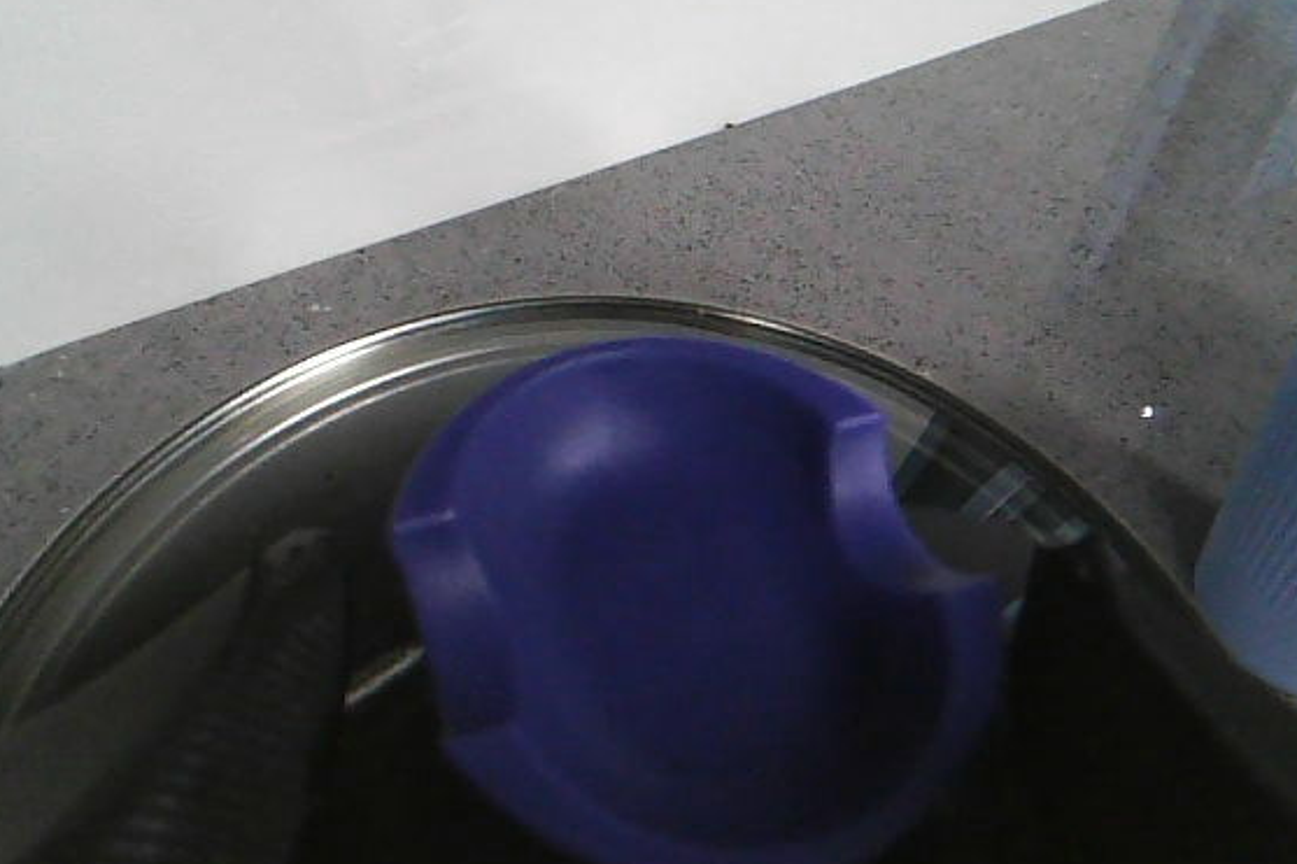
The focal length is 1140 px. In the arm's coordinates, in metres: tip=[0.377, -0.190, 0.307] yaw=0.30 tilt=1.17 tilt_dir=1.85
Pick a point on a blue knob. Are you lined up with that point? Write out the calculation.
Blue knob: pixel (692, 620)
Spot straight below the gripper: (685, 639)
Error right in the picture ≈ 0.001 m
Error up in the picture ≈ 0.002 m
Picture right, in the arm's axes = (cos(yaw), sin(yaw)) = (cos(0.30), sin(0.30)) = (0.955, 0.296)
Picture up, in the arm's axes = (-sin(yaw), cos(yaw)) = (-0.296, 0.955)
Move = error right × picture right + error up × picture up = 0.001 × (0.955, 0.296) + 0.002 × (-0.296, 0.955) = (0.000, 0.002) m
New position = tip + move = (0.377, -0.190) + (0.000, 0.002) = (0.377, -0.188) m
Distance to move = √(0.000² + 0.002²) = 0.002 m
Lined up (within 0.02 m)? 0.002 < 0.02, so yes
